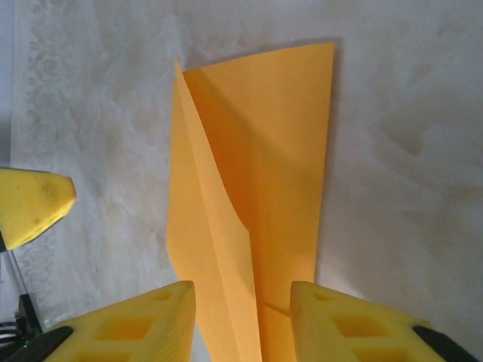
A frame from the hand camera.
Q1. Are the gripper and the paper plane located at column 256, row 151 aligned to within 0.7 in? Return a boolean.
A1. false

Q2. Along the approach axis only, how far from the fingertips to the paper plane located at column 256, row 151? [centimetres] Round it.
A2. 5

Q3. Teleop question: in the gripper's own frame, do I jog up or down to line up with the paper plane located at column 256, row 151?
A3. up

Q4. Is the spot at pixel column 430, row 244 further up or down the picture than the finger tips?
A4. up

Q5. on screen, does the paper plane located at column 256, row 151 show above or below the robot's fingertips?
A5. above

